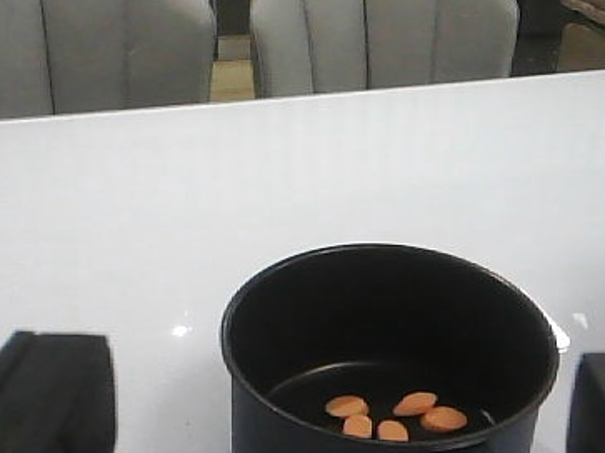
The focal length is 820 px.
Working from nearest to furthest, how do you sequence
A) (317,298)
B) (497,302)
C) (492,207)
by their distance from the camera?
1. (497,302)
2. (317,298)
3. (492,207)

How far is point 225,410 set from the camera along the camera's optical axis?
0.49 m

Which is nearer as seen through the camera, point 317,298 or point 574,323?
point 317,298

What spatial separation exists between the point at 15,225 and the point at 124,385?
22.7 cm

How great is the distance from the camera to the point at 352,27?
137.8cm

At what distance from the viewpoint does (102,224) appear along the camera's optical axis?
674mm

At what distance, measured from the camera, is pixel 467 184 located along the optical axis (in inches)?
29.79

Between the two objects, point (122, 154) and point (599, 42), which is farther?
point (599, 42)

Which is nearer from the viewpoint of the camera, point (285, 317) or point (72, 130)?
point (285, 317)

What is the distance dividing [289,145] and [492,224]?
0.23m

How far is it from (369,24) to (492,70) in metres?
0.23

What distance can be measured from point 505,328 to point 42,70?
101.3 centimetres

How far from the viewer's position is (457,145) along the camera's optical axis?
83.8 cm

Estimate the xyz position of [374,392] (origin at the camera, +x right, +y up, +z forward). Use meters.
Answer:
(0.044, -0.101, 0.500)

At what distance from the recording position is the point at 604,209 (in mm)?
719

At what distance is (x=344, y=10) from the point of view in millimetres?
1361

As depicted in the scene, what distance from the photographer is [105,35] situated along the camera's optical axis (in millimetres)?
1268

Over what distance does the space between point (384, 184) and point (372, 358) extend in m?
0.27

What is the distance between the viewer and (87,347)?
105mm

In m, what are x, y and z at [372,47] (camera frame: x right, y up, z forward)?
(0.121, 0.309, 1.400)

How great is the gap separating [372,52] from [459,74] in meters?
0.15

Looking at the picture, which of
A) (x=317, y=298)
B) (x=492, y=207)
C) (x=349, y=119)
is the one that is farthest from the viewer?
(x=349, y=119)

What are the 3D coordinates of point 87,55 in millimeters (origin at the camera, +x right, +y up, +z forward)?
(-330, 263, 1277)
